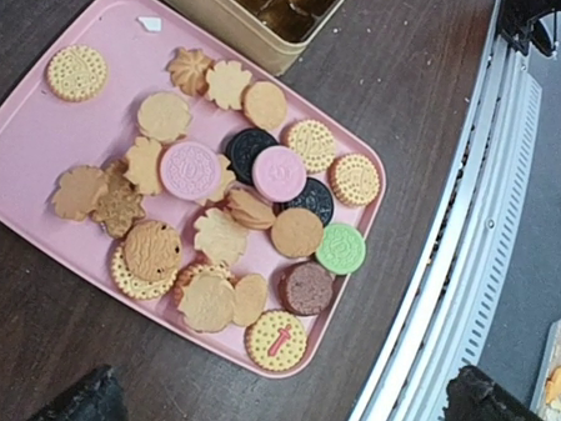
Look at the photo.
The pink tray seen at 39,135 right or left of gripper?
Left.
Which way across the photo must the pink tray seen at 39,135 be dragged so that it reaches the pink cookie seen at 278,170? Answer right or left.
Right.
